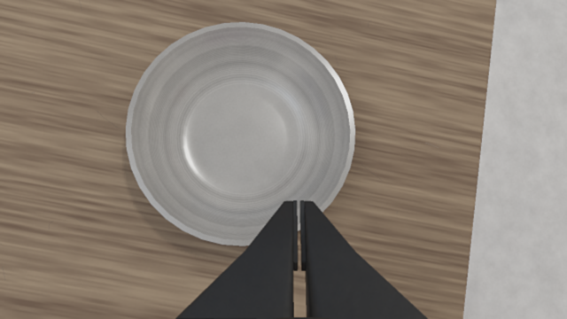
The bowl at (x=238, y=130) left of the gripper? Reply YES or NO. YES
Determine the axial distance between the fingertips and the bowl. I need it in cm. 10.6 cm
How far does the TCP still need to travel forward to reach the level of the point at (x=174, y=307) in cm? 2.4 cm
